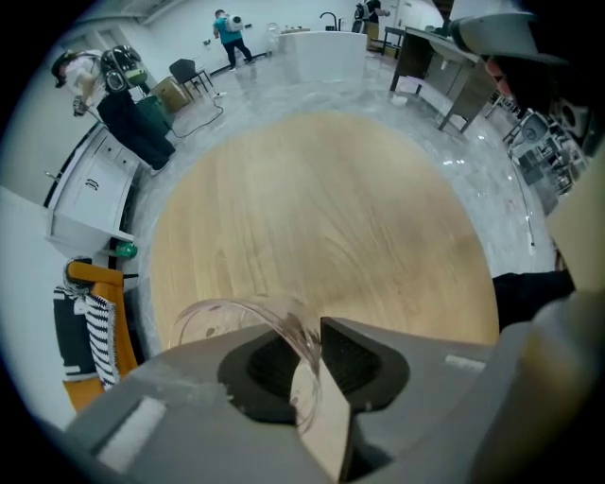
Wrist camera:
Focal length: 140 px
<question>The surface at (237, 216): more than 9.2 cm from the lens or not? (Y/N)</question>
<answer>Y</answer>
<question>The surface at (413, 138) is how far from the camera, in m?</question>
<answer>0.719</answer>
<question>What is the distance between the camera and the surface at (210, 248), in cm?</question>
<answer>14.9</answer>
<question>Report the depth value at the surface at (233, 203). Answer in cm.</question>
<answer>16.0</answer>
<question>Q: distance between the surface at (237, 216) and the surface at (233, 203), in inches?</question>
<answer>0.8</answer>
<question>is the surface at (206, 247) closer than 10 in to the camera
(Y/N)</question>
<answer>Y</answer>
